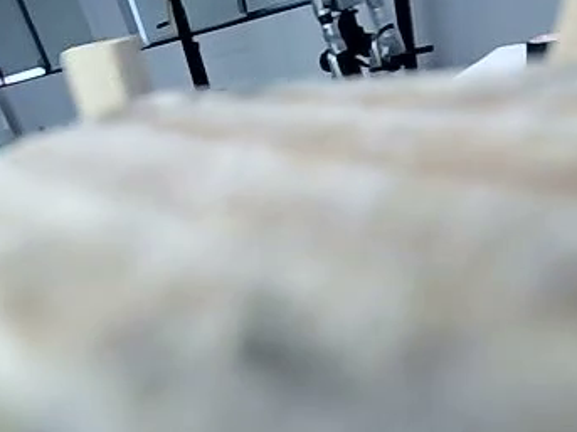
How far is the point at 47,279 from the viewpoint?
0.210ft

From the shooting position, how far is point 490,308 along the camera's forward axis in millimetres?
62

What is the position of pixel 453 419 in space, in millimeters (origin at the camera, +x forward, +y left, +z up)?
(54, -18, -22)

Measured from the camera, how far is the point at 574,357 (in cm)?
5.6

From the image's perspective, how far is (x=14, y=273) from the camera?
0.065m

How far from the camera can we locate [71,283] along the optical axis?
0.064 meters

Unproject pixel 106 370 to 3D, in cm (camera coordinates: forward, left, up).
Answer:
(5.6, 2.0, -1.7)

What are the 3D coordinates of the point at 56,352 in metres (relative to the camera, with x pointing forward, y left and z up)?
(0.057, 0.026, -0.015)

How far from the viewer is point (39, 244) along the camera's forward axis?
0.069m

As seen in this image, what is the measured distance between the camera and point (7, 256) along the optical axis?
6.7cm

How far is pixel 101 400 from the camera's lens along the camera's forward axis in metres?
0.055

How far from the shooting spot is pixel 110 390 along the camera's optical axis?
0.055 metres
